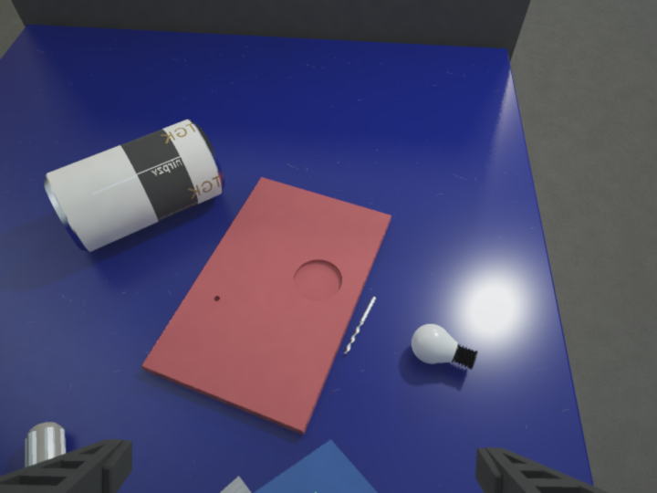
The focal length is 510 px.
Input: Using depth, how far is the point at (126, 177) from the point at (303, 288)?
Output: around 15 cm
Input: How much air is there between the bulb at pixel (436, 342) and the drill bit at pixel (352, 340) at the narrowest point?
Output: around 4 cm
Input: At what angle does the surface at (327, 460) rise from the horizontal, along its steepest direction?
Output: around 34 deg
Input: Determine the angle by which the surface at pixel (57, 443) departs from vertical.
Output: around 22 deg
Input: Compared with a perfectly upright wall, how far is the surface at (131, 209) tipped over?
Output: around 17 deg
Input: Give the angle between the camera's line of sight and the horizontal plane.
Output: around 54 deg
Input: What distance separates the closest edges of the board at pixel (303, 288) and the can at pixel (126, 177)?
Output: around 2 cm
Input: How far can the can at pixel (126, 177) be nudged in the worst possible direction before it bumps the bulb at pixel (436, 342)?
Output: around 19 cm
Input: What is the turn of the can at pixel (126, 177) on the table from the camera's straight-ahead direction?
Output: around 58 deg
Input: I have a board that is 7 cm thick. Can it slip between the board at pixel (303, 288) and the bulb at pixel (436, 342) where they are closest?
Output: no
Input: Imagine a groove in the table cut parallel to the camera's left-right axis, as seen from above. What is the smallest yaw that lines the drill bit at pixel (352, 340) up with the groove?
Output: around 63 deg
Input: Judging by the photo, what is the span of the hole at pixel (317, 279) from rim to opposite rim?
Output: around 4 cm
